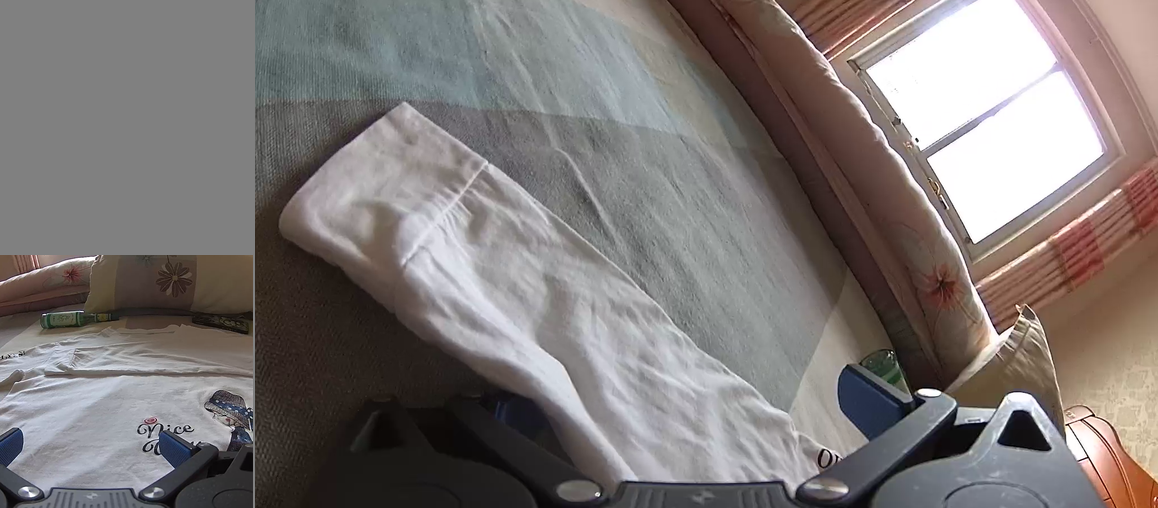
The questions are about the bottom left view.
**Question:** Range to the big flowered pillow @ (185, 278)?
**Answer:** 543 mm

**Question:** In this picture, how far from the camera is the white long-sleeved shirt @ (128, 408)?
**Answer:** 270 mm

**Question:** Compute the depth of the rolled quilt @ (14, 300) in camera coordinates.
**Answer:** 896 mm

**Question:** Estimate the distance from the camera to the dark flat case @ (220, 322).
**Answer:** 523 mm

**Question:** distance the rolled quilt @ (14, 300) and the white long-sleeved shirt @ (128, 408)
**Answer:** 943 mm

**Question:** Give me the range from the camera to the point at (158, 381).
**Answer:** 316 mm

